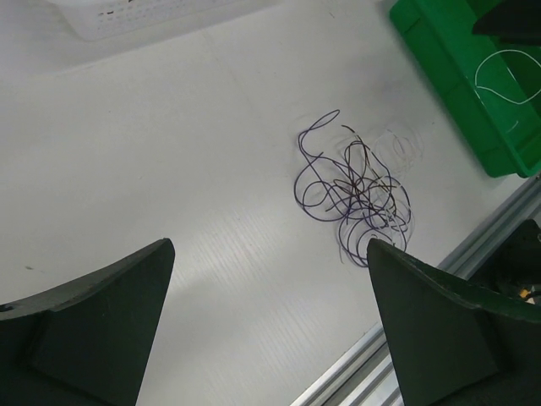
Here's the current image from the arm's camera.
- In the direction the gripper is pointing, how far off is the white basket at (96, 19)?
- Roughly 27.6 cm.
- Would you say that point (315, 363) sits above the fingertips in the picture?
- No.
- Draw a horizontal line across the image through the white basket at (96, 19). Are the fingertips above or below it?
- Below.
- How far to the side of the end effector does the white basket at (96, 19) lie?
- 17.6 cm to the left.
